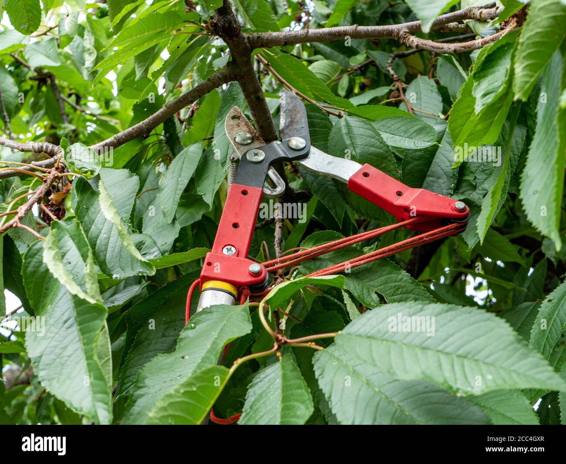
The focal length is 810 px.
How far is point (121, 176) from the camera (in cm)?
72.6
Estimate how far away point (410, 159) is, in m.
0.80
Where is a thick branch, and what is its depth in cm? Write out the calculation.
Pixel: (368, 30)
Edges: (250, 44), (501, 10)
Size in the image = √((501 - 250)² + (44 - 10)²) = 253 px
Actual size ≈ 23.7 cm
Distance from the camera = focal length × actual size / size in the image = 810 × 23.7 / 253 = 75.9 cm
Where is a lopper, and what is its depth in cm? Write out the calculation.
Pixel: (254, 186)
Edges: (220, 220), (467, 206)
Size in the image = √((467 - 220)² + (220 - 206)²) = 247 px
Actual size ≈ 21.4 cm
Distance from the camera = focal length × actual size / size in the image = 810 × 21.4 / 247 = 70.2 cm
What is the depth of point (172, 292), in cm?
74.5
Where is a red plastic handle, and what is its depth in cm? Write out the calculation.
Pixel: (405, 198)
Edges: (350, 177), (464, 220)
Size in the image = √((464 - 350)² + (220 - 177)²) = 122 px
Actual size ≈ 10.5 cm
Distance from the camera = focal length × actual size / size in the image = 810 × 10.5 / 122 = 69.7 cm
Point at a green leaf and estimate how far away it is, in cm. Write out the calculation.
Pixel: (66, 340)
Edges: (32, 245), (100, 423)
Size in the image = √((100 - 32)² + (423 - 245)²) = 191 px
Actual size ≈ 13.2 cm
Distance from the camera = focal length × actual size / size in the image = 810 × 13.2 / 191 = 56.0 cm
